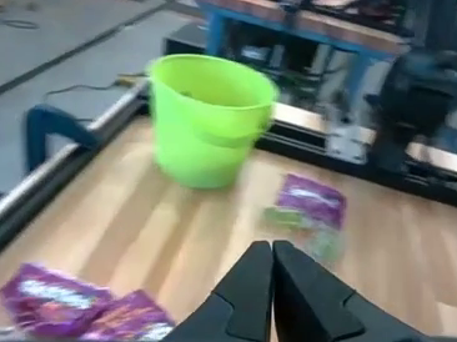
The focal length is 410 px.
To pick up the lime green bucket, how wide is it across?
12.8 cm
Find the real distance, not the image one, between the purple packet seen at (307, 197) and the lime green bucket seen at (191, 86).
20.8 cm
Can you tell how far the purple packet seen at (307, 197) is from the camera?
50.6 cm
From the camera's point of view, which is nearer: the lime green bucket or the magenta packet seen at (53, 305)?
the magenta packet
